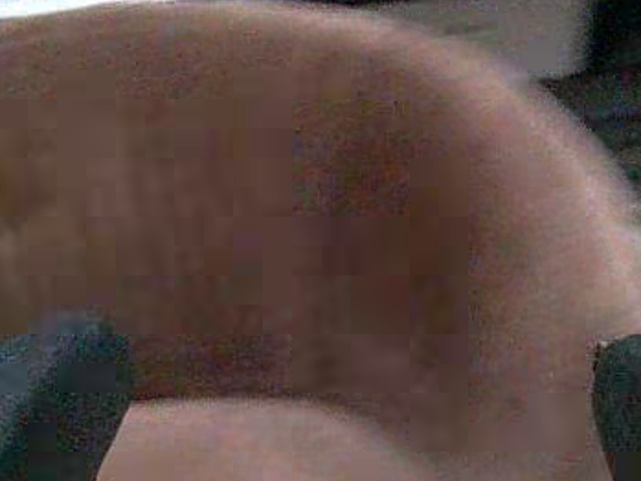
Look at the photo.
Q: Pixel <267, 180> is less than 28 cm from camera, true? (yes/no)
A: No.
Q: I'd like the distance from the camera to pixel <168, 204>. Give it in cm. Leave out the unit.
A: 70.1
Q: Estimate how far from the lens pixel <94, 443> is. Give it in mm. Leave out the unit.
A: 86
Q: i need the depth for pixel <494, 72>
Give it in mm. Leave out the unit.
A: 648
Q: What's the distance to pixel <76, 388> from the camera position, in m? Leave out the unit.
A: 0.081
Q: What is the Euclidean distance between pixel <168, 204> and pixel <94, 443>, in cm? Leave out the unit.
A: 62.8
